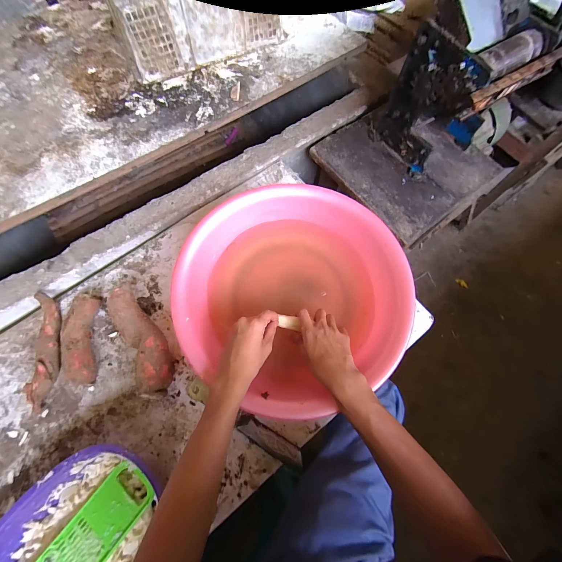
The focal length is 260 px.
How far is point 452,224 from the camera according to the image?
49.12 inches

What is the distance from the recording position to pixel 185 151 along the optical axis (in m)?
1.38

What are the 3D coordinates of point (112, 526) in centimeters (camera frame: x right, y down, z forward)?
(-25.3, 36.9, 38.7)

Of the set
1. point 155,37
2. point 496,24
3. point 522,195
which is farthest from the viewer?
point 522,195

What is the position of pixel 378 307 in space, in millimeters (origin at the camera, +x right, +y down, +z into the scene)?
(184, 50, 488)

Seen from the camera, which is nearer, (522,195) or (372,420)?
(372,420)

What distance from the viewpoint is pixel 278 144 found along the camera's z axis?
2.271 ft

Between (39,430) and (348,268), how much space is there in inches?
25.89

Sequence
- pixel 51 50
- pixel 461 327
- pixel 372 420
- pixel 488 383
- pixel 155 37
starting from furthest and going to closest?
pixel 461 327, pixel 488 383, pixel 51 50, pixel 155 37, pixel 372 420

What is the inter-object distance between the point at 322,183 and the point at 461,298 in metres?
0.87

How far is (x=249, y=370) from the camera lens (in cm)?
37.6

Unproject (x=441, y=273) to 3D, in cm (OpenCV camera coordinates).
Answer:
(75.1, -3.3, 120.9)

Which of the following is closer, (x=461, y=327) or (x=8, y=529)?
(x=8, y=529)

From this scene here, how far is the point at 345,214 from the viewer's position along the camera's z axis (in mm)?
521

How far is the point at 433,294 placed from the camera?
1.15 meters

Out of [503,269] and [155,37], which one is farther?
[503,269]

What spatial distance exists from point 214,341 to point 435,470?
0.35 metres

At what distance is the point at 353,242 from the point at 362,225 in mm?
39

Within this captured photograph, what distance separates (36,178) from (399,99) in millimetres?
862

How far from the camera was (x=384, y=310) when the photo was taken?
47.2cm

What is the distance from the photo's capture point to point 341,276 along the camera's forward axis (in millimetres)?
553

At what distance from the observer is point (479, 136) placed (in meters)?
0.81

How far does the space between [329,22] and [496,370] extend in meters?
1.46
